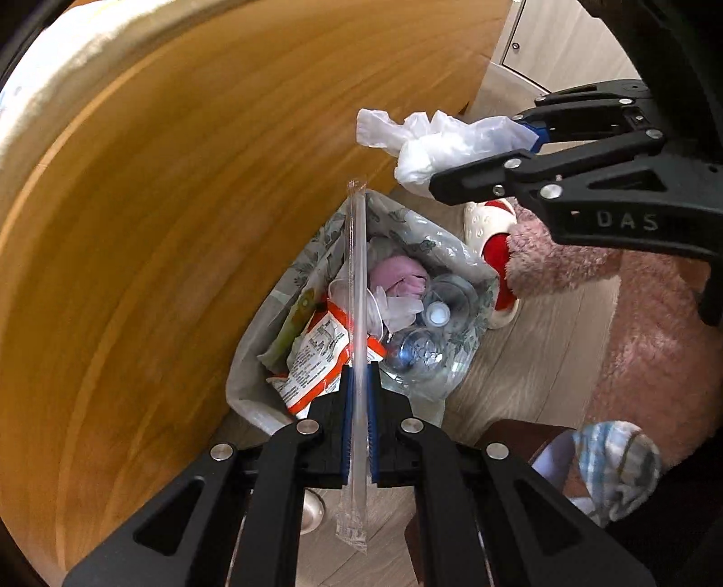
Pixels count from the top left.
* **depth at pixel 276,227:** 205 mm.
* **closer one (pixel 451,110, pixel 453,454):** Pixel 453,454.
* **depth to pixel 135,368:** 133 mm.
* **pixel 328,178 distance from viewpoint:** 227 mm.
* **pixel 451,110 ↔ pixel 328,178 distance:** 415 mm.
* **line length pixel 135,368 to pixel 276,227:** 147 mm.
